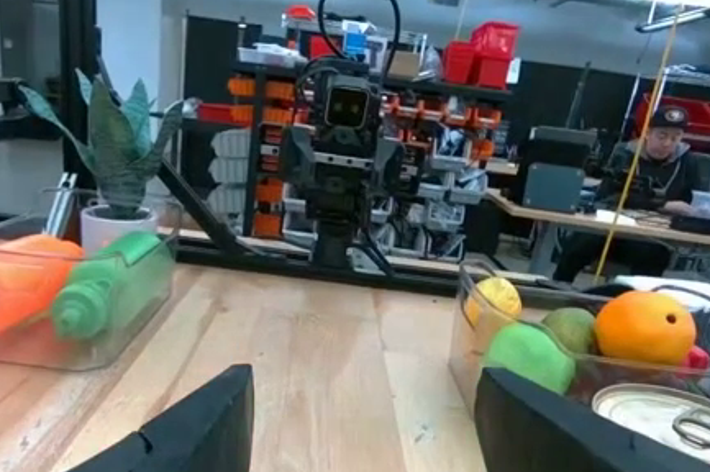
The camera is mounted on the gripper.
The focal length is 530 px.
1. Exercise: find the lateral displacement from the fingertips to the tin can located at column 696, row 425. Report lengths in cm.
18 centimeters right
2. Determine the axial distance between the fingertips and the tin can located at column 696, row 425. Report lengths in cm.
12 centimeters
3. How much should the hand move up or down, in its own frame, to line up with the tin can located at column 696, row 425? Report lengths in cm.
9 centimeters down
